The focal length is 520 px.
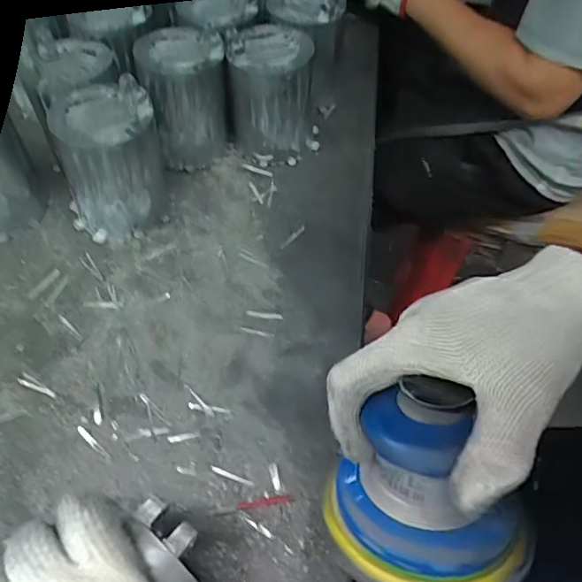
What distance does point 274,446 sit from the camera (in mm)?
392

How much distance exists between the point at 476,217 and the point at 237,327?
1.876 ft

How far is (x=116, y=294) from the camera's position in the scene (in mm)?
476

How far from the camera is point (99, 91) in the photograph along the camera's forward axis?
18.58 inches

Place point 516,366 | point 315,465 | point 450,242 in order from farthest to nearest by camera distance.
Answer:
point 450,242 → point 315,465 → point 516,366

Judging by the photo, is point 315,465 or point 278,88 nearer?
point 315,465

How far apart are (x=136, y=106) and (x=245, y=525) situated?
352 millimetres

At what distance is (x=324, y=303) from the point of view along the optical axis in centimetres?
47.9

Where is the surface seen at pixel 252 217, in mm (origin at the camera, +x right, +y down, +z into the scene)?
(-40, -76, 540)

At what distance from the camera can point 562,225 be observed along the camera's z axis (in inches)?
34.77

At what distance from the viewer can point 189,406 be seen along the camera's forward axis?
1.343 ft

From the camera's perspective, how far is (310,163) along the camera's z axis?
59.0cm

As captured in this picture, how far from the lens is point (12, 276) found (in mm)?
486

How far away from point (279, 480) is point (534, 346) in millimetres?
205

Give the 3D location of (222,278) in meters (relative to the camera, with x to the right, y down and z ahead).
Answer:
(-0.064, -0.012, 0.489)

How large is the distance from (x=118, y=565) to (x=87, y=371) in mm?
217

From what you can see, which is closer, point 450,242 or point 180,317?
point 180,317

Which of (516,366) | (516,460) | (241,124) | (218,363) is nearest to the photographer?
(516,460)

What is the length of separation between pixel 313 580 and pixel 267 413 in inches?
4.72

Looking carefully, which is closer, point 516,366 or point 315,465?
point 516,366

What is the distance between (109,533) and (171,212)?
0.348 m

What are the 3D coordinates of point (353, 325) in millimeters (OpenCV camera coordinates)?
(56, 31, 470)

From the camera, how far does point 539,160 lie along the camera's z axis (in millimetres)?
732
